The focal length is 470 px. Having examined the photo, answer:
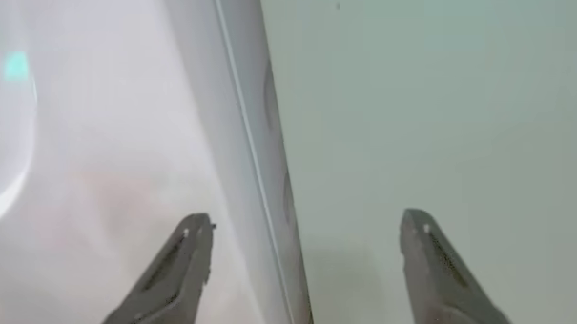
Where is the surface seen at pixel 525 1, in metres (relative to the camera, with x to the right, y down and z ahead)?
(0.088, -0.059, 0.169)

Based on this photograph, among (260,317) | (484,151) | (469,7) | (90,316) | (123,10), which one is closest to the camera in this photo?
(469,7)

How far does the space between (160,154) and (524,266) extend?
215 millimetres

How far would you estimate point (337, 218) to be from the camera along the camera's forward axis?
267 millimetres

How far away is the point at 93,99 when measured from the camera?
0.769 ft

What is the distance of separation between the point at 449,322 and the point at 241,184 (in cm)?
20.3

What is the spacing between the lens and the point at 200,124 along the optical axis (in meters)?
0.234

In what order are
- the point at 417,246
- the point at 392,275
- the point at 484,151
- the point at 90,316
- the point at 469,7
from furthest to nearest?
the point at 90,316 > the point at 392,275 > the point at 484,151 > the point at 469,7 > the point at 417,246

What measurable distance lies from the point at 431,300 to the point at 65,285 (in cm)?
36.8

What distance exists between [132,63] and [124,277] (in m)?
0.195

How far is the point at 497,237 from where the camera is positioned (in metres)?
0.255

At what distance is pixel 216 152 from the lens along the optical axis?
24.9 cm

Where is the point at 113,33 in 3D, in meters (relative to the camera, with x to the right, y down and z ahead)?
(-0.077, -0.056, 0.205)

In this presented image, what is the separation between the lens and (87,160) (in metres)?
0.267

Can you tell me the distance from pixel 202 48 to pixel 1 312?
1.242 ft

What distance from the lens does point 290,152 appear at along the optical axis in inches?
9.45

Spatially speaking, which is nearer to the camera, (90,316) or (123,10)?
(123,10)

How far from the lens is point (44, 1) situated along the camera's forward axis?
201 millimetres

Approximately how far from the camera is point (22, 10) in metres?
0.207

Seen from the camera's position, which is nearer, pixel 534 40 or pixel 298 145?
pixel 534 40

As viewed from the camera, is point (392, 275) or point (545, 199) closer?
point (545, 199)

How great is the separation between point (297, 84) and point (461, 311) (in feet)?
0.492

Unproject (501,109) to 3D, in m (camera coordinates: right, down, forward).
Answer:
(0.093, -0.023, 0.201)
